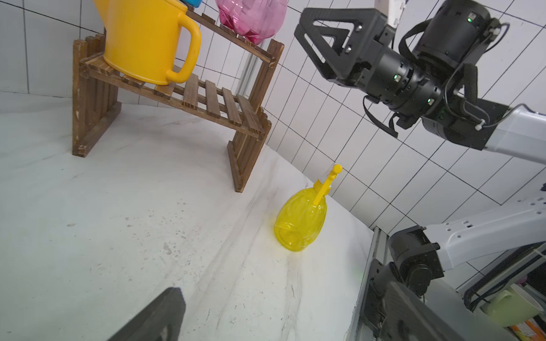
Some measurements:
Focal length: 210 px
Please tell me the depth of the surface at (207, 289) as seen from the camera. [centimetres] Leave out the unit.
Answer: 27.2
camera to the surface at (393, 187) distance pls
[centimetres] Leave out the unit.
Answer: 66.0
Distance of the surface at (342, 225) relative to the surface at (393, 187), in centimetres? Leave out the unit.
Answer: 22.3
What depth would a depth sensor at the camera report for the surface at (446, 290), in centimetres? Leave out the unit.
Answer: 57.5
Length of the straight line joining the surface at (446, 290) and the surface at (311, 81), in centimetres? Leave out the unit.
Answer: 71.9
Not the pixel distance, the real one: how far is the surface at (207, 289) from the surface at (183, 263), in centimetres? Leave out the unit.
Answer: 4.7
